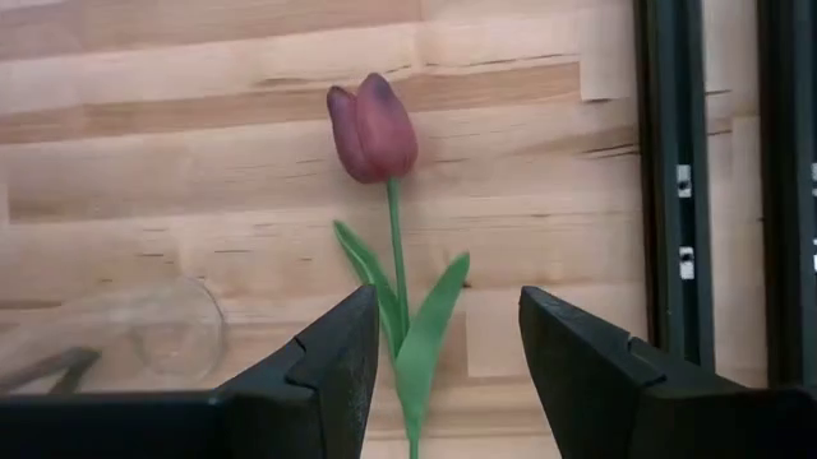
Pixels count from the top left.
[request] I need the approach-axis distance from the fingertips to the dark red flower at 373,128.
Options: 8.2cm | 22.5cm | 13.6cm
[reply] 8.2cm
[request] In the robot's wrist image, does the tool tip move up or down to aim at the dark red flower at 373,128?
Options: up | down
[reply] up
[request] can u tell if the dark red flower at 373,128 is left or right of gripper
Options: right | left
[reply] left
